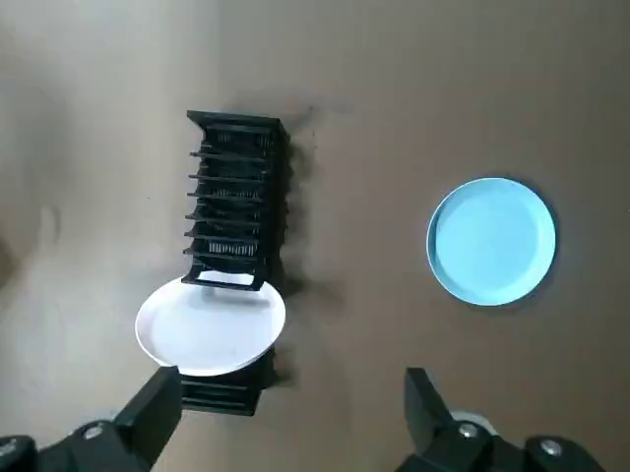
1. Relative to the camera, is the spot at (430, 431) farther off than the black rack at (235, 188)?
no
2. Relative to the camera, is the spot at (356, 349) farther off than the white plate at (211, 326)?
yes
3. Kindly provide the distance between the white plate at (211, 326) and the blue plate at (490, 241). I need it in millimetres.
414 millimetres
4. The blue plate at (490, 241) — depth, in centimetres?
56.0 centimetres
